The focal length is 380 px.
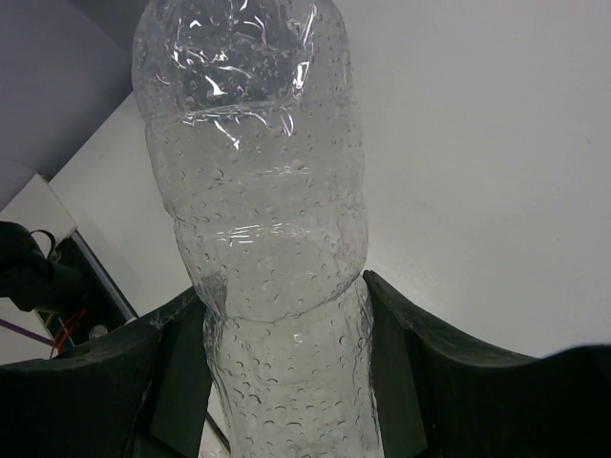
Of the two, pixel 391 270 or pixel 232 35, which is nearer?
pixel 232 35

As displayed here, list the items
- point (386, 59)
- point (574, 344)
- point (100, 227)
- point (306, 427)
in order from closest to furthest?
point (306, 427) < point (574, 344) < point (386, 59) < point (100, 227)

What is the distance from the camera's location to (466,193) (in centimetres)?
38.6

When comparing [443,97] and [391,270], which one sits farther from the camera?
[443,97]

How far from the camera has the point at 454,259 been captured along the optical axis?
36.3cm

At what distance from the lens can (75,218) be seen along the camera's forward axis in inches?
23.40

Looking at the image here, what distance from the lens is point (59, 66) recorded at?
0.601 meters

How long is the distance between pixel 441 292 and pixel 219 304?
0.958 ft

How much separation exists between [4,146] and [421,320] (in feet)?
2.490

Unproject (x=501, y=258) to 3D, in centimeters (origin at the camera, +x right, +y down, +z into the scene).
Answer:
(18.1, 2.4, 34.9)

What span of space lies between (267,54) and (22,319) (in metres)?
0.631

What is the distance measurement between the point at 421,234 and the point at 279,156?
313mm

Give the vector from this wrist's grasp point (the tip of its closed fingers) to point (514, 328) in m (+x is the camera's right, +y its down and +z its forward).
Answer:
(0.184, 0.064, 0.174)

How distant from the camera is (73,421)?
0.182 feet

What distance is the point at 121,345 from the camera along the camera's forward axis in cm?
8.0

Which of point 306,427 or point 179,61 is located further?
point 306,427

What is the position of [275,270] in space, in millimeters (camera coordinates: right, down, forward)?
(-9, 11, 103)

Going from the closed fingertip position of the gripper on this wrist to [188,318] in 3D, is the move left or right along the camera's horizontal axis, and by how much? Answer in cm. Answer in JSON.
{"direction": "left", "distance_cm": 2.7}

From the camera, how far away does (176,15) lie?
0.092 metres

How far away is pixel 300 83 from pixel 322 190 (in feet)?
0.093

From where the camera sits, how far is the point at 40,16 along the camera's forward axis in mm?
552

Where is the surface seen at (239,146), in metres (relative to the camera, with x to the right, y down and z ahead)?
(-0.017, -0.022, 0.096)

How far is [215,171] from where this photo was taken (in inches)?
3.85

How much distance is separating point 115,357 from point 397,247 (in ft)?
1.122

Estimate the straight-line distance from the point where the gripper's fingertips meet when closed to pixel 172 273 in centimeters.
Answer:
37.3

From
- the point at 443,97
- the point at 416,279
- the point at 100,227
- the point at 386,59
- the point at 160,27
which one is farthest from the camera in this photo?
the point at 100,227

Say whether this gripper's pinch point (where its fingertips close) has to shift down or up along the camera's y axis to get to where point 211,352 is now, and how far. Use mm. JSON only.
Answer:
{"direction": "down", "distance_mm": 19}
